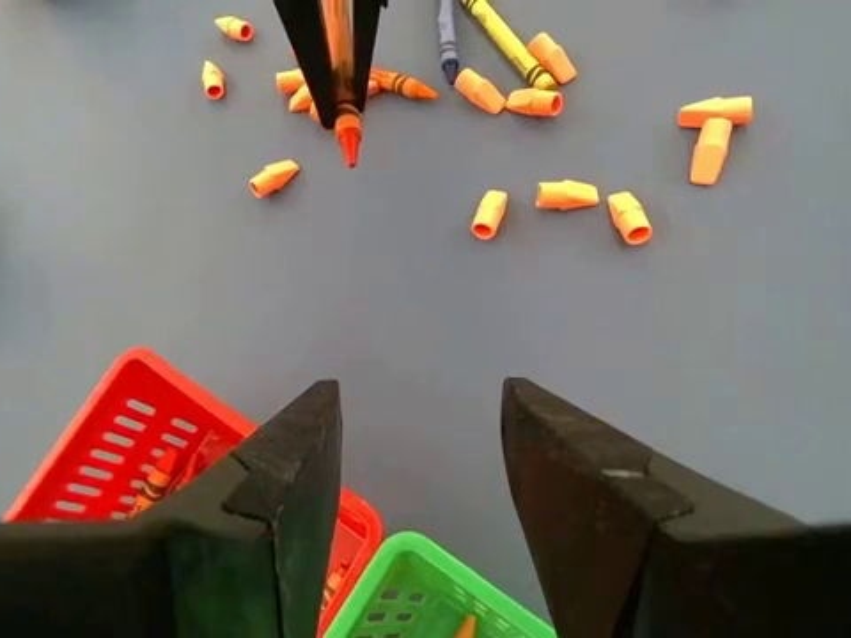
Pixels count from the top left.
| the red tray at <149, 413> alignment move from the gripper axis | 9 cm left / 6 cm down |
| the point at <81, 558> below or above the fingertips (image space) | below |
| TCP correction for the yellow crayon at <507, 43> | 6 cm right / 8 cm up |
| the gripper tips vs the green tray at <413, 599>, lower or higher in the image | higher |
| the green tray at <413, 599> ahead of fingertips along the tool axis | 4 cm |
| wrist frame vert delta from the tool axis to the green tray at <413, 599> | 9 cm down |
